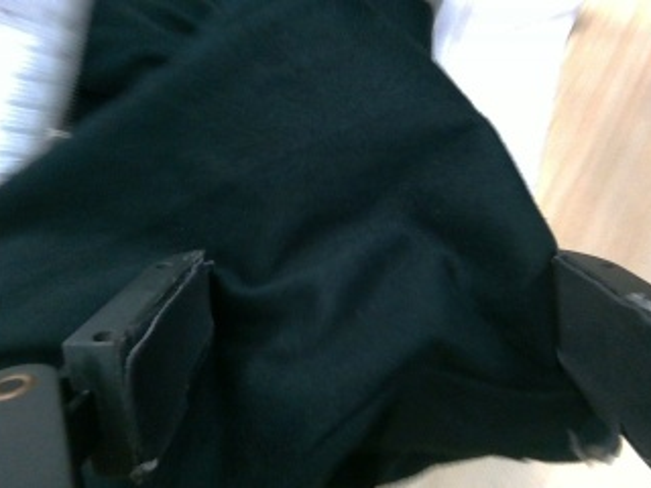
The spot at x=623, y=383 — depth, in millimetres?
~72 mm
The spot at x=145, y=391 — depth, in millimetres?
~70 mm
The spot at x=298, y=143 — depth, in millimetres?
~114 mm
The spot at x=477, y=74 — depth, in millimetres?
~191 mm
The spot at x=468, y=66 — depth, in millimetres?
~191 mm
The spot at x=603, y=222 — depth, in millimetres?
~176 mm
